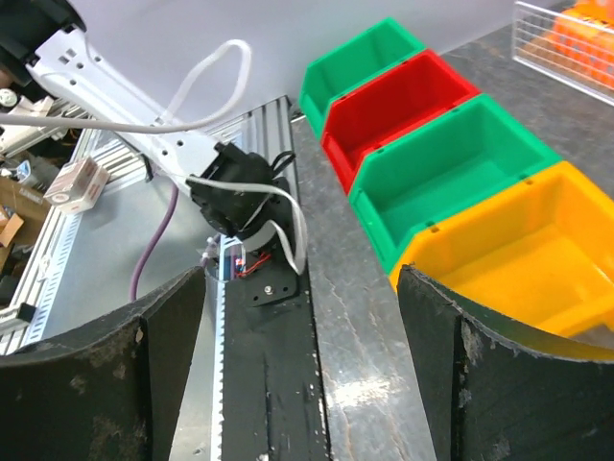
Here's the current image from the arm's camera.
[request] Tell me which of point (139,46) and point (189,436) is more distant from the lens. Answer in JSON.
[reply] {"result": "point (139,46)"}
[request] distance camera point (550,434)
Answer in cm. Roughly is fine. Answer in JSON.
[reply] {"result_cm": 6}
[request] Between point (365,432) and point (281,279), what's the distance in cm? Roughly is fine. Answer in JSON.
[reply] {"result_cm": 19}
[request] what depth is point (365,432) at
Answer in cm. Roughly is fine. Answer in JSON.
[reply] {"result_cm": 34}
